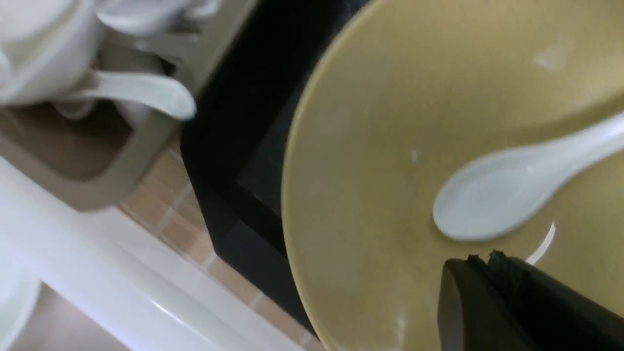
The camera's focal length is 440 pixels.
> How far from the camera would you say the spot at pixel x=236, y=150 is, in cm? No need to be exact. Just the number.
29
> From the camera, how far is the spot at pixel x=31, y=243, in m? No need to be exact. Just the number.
0.28
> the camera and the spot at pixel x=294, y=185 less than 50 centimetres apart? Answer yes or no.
Yes.
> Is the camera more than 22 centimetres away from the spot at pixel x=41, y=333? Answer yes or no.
Yes.
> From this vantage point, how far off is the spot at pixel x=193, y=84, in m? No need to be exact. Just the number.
0.21
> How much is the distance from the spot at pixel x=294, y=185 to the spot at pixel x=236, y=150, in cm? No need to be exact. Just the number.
8
